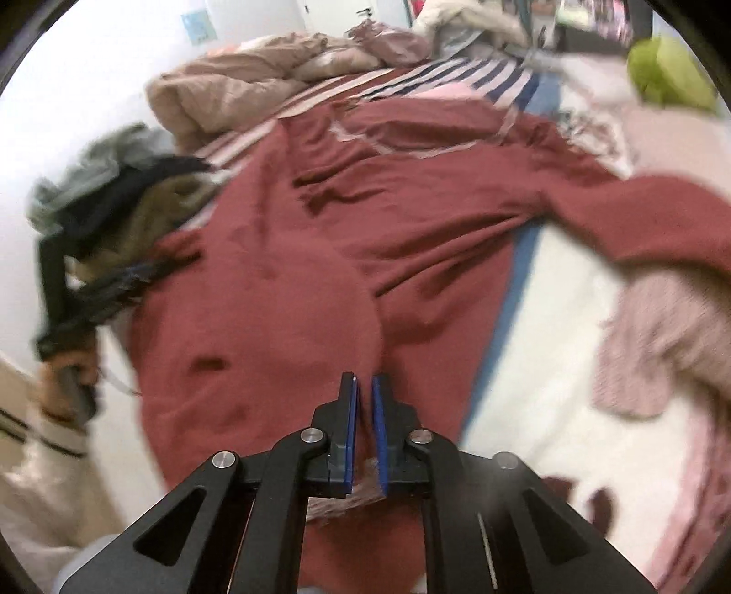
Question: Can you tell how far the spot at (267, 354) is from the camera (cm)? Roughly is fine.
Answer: Maybe 16 cm.

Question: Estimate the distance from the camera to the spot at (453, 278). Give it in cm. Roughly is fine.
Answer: Close to 18 cm.

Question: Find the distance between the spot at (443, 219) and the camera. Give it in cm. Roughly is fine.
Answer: Close to 19 cm.

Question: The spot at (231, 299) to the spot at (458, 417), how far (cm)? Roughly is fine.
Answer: Close to 17 cm.

